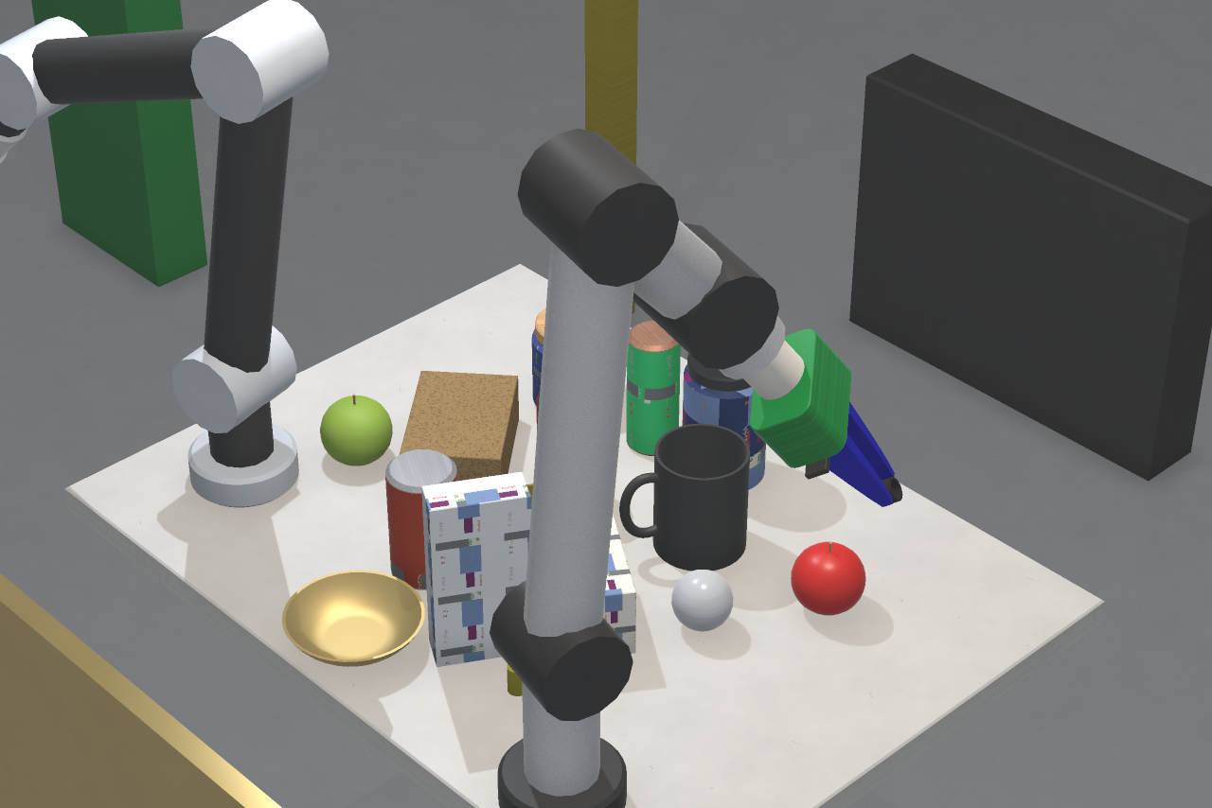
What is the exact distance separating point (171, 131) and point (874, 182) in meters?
1.055

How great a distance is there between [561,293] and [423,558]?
22.48 inches

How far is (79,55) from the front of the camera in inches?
93.81

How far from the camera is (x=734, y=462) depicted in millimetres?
2436

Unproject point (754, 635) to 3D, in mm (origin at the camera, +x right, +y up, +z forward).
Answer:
(136, -213, 2347)

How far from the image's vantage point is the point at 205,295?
3.941 metres

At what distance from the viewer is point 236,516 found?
249.1 cm

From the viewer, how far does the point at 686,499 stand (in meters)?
2.375

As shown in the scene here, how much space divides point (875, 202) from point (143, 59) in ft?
5.384

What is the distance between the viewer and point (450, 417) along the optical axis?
2.531 m

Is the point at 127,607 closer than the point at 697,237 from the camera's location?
No

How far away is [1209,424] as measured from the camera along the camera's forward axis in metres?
3.669

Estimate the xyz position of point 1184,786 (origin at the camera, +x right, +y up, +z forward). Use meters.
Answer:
(0.693, -0.459, 3.061)

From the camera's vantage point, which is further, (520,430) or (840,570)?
(520,430)

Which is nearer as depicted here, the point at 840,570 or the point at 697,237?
the point at 697,237

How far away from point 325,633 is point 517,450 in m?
0.334

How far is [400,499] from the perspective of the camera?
7.671 feet
